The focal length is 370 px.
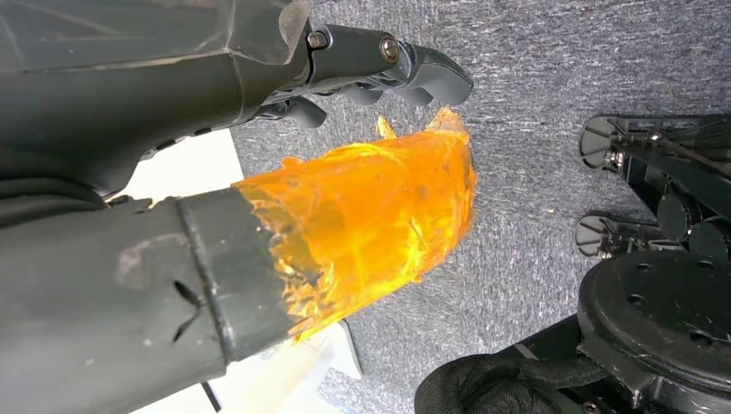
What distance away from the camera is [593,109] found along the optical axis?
0.679m

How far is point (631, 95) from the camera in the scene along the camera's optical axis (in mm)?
632

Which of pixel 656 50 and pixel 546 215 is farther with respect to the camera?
pixel 546 215

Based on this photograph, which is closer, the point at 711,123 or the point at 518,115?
the point at 711,123

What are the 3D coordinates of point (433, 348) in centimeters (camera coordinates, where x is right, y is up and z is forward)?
(23.5, -50.3, 129.8)

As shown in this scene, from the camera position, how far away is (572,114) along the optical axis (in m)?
0.705

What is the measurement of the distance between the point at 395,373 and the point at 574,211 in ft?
3.490

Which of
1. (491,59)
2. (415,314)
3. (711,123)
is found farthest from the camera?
(415,314)

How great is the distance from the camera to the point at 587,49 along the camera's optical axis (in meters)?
0.642

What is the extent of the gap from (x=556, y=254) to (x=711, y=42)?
473 millimetres

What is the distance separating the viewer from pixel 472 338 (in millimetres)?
1152

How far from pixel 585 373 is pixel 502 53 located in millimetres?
679

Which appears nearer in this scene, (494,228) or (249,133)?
(494,228)

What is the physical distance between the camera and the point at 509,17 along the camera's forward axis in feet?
2.272

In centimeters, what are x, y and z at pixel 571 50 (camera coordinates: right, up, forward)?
(36.7, 27.4, 65.7)

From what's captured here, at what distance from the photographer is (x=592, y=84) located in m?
0.661

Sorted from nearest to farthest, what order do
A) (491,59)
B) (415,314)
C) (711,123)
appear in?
(711,123) < (491,59) < (415,314)

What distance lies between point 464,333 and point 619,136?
75.0 cm

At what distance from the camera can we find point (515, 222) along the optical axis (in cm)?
88.0

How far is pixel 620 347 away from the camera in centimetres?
19.3

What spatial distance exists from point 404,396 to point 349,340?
0.329 meters

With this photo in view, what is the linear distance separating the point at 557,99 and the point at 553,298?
485 mm

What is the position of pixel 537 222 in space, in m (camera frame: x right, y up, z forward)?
(0.391, -0.041, 0.845)
